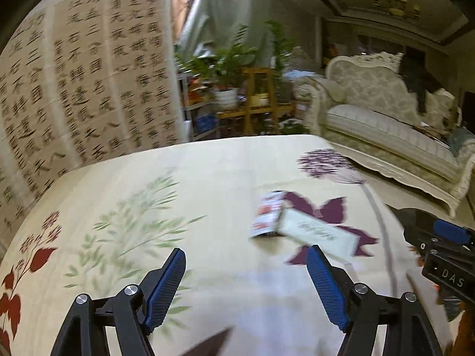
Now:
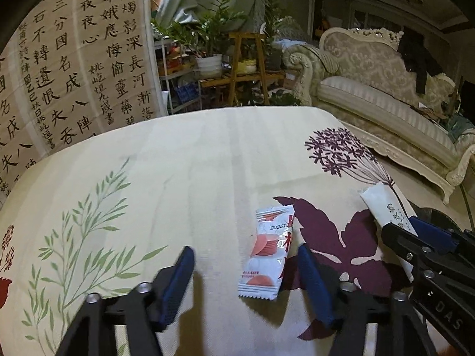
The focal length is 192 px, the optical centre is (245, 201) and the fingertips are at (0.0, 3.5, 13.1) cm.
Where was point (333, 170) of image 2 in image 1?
[316, 176]
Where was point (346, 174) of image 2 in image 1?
[326, 178]
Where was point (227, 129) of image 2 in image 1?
[242, 152]
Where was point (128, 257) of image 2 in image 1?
[178, 222]
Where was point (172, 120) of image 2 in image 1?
[200, 144]
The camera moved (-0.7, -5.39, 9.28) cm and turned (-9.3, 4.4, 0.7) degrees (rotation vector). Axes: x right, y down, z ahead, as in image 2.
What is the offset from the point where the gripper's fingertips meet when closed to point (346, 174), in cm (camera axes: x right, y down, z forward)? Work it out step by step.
Same point in image 1: (326, 178)
Lens distortion: too large to triangulate
Depth: about 18.7 cm
Right of the camera: about 11.0 cm
Down from the camera: about -3.0 cm
From the fingertips = (right, down, depth) - fingertips = (11.0, -3.0, 18.7) - (0.0, 3.5, 13.1) = (11.0, -6.5, 5.6) cm
Between the fingers? no
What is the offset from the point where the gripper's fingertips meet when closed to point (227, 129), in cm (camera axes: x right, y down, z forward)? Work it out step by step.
Same point in image 1: (242, 152)
Lens distortion: too large to triangulate
Depth: about 24.6 cm
Right of the camera: about -2.4 cm
Down from the camera: about -9.7 cm
From the fingertips = (right, down, depth) - fingertips = (-2.4, -9.7, 24.6) - (0.0, 3.5, 13.1) = (-2.4, -13.2, 11.5) cm
Between the fingers? no
